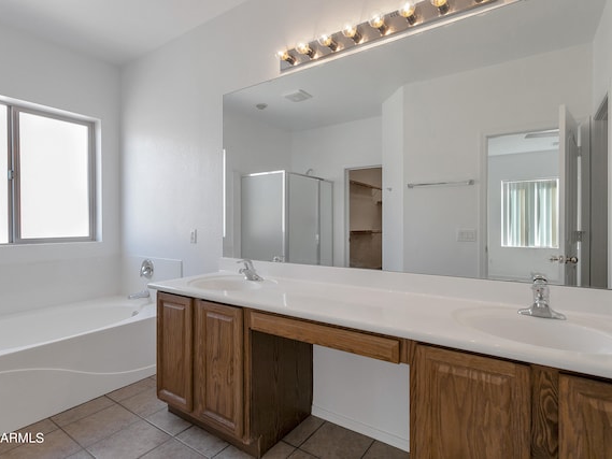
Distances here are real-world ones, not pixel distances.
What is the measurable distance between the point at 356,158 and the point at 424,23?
2.34 feet

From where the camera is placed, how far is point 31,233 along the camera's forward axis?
283 cm

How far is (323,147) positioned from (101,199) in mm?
2354

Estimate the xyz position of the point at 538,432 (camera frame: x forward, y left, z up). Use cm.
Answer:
(89, -63, -55)

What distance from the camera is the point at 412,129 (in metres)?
1.63

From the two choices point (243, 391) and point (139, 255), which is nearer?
point (243, 391)

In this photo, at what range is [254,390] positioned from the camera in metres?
1.58

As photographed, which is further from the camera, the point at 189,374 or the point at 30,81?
the point at 30,81

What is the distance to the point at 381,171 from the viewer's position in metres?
1.74

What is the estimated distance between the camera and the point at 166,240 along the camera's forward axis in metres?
2.81

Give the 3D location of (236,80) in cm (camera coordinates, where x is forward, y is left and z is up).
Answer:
(231, 49, 105)

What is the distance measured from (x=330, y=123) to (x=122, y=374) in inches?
86.9

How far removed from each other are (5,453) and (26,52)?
2.77 m

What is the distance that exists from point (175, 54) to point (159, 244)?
1.58 m

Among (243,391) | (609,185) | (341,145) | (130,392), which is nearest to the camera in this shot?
(609,185)

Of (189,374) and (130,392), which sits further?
(130,392)

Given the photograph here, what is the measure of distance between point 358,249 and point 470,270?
0.57 m

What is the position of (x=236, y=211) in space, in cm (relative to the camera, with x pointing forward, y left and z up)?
(234, 49, 13)

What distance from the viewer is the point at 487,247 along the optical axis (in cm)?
145

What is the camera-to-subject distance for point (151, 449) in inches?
65.5

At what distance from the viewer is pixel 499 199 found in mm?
1412

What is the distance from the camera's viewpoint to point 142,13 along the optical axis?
2360mm

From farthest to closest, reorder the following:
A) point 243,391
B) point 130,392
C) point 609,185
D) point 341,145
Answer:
1. point 130,392
2. point 341,145
3. point 243,391
4. point 609,185
